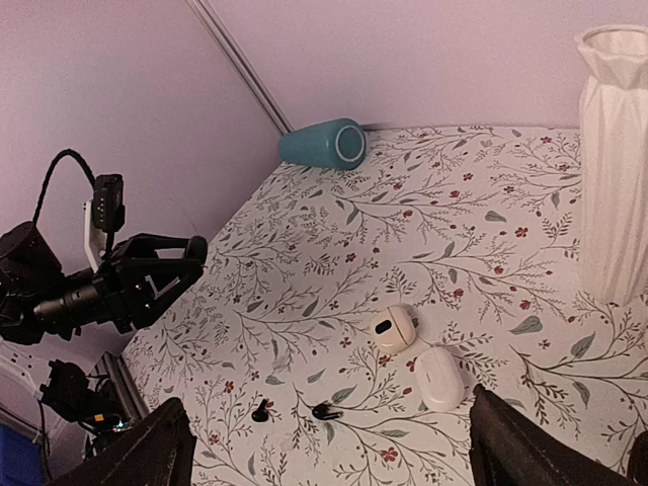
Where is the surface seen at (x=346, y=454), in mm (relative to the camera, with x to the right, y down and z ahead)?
(21, 210, 295)

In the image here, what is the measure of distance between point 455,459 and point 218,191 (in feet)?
2.50

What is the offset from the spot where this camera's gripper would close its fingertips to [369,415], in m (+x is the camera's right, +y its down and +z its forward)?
(0.042, 0.123, 0.222)

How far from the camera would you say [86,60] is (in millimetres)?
542

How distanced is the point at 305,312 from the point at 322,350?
0.07 m

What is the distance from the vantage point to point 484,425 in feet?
0.27

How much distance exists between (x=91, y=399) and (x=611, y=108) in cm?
73.6

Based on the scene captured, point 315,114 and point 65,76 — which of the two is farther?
point 315,114

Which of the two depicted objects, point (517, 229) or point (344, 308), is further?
point (344, 308)

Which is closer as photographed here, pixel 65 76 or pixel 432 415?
pixel 432 415

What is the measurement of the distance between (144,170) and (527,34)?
2.532 ft

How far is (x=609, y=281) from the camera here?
0.759 feet

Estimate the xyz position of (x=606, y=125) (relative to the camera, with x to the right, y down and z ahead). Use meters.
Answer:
(0.173, -0.071, 0.155)

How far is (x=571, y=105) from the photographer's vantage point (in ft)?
1.33

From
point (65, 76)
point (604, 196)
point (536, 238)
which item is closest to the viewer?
point (604, 196)

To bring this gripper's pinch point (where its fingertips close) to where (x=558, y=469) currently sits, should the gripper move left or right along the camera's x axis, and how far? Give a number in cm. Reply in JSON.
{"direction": "right", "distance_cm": 4.7}

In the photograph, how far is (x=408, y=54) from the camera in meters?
0.53

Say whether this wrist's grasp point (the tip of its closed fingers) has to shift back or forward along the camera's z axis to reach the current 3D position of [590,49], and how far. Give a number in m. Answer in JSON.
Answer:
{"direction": "forward", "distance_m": 0.044}

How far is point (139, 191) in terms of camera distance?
69.0cm

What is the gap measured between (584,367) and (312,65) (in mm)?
708

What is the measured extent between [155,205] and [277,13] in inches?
19.61

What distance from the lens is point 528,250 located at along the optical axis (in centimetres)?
34.5

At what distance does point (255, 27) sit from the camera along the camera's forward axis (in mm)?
665

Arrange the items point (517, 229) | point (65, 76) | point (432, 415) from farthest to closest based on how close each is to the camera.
point (65, 76) > point (517, 229) > point (432, 415)

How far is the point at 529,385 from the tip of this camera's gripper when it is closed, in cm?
25.3

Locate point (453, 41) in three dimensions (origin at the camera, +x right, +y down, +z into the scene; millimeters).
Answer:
(201, -315, 456)

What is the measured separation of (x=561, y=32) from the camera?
33.3 centimetres
